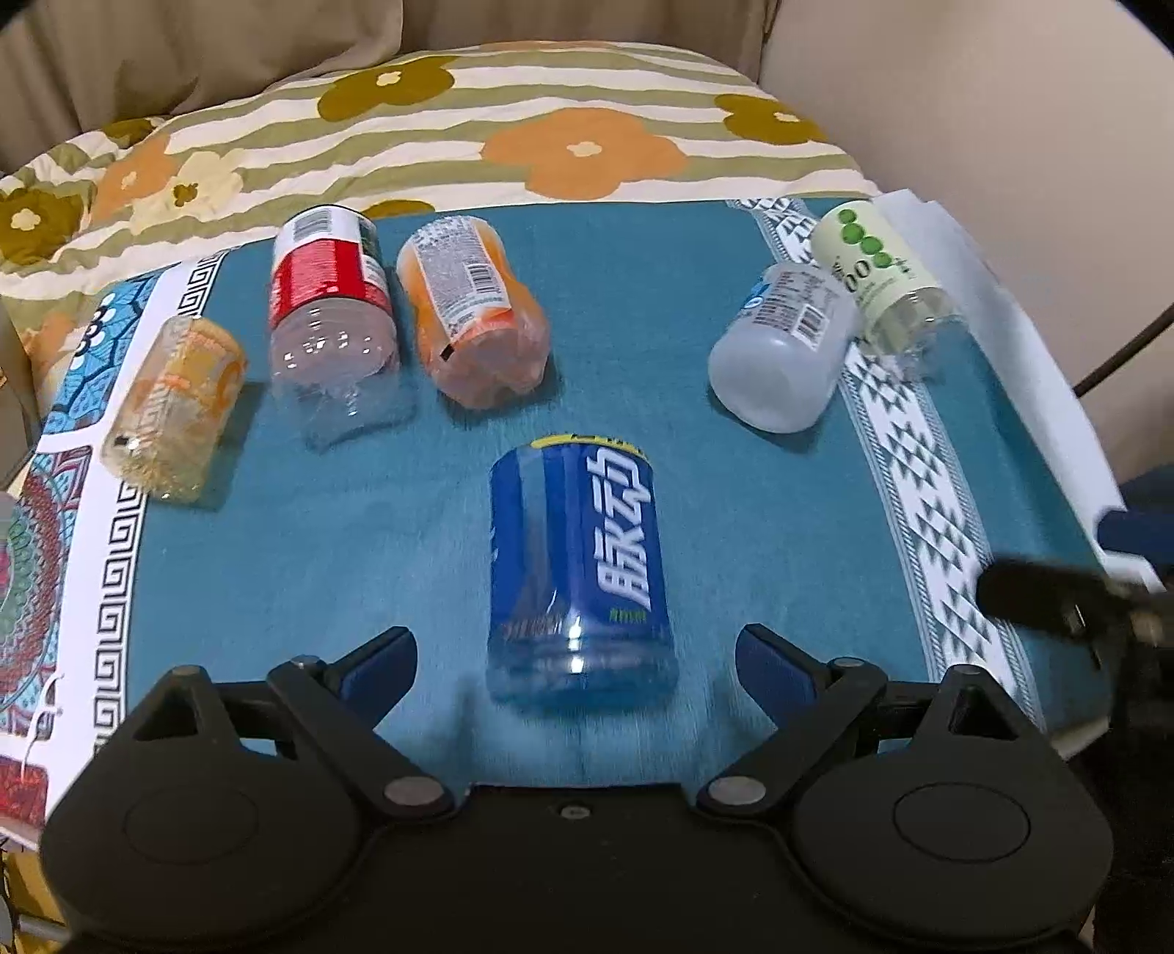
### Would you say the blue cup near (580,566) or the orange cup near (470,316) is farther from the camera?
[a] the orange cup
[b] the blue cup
[a] the orange cup

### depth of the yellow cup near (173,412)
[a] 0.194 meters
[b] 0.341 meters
[a] 0.194 meters

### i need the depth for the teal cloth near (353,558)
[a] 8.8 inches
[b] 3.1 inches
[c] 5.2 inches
[a] 8.8 inches

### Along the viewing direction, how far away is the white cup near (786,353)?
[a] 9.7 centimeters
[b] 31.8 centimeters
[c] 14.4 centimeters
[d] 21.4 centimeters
[d] 21.4 centimeters

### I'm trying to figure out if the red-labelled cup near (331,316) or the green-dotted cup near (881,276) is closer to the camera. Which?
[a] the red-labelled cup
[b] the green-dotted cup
[a] the red-labelled cup

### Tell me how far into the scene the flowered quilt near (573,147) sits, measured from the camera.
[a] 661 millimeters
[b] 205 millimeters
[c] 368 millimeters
[a] 661 millimeters

